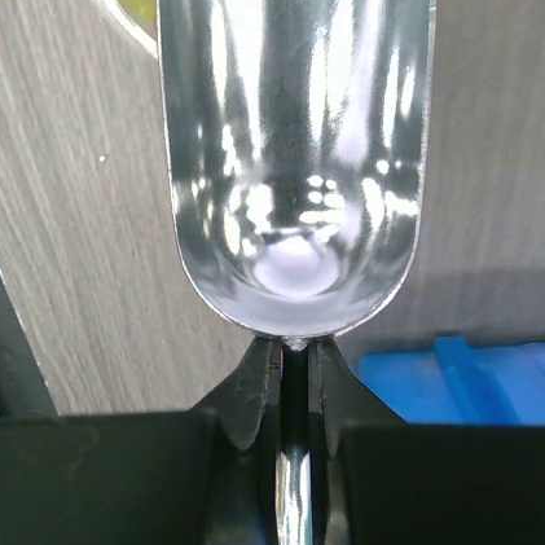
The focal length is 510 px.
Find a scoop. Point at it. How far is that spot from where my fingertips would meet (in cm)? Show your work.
Where the fingertips would meet: pixel (299, 344), depth: about 14.9 cm
Scoop: pixel (297, 73), depth: about 11.4 cm
Ahead = object depth - fingertip depth = 11.4 - 14.9 = -3.5 cm
Right of the fingertips: about 0.0 cm
Down from the fingertips: about -6.5 cm
Distance = sqrt(ahead^2 + right^2 + down^2) = sqrt((-3.5)^2 + 0.0^2 + (-6.5)^2) = 7.4 cm
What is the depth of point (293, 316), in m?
0.125
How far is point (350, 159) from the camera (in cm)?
12.2
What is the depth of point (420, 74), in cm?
11.8
